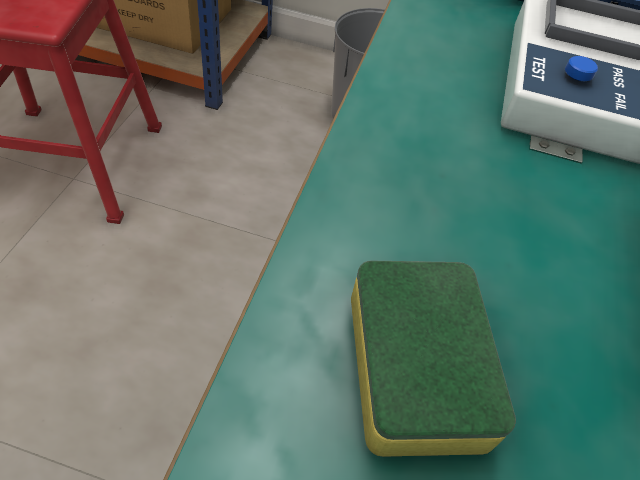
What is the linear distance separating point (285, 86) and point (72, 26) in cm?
76.2

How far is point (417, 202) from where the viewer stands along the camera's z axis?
37.0 cm

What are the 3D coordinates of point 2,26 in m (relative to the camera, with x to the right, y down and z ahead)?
(-0.561, -0.377, 0.963)

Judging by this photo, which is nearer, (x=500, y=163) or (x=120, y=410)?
(x=500, y=163)

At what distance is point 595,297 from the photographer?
13.17 inches

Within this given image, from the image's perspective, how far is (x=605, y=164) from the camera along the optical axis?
1.365 feet

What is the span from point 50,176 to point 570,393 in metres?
1.35

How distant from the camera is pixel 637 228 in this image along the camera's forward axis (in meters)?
0.38

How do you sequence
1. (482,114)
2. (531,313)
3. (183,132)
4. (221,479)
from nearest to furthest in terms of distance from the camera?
(221,479) < (531,313) < (482,114) < (183,132)

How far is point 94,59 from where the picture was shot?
1.67 metres

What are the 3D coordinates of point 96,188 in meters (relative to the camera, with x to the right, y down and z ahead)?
(-0.550, -0.127, 1.342)

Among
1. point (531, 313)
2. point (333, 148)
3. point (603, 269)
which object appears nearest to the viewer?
point (531, 313)

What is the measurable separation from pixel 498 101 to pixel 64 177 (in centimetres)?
119.4

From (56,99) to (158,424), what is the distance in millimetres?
1013

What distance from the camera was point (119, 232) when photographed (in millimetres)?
1264

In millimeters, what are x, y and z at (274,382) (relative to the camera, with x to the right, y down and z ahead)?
(-23, 73, 279)

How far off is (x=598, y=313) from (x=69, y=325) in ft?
3.40

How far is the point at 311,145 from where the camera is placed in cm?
152.1

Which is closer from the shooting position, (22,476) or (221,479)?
(221,479)

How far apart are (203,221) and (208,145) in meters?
0.27

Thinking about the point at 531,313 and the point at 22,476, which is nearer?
the point at 531,313

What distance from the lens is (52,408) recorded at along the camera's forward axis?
99.7 cm

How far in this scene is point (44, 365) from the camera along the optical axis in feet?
3.43
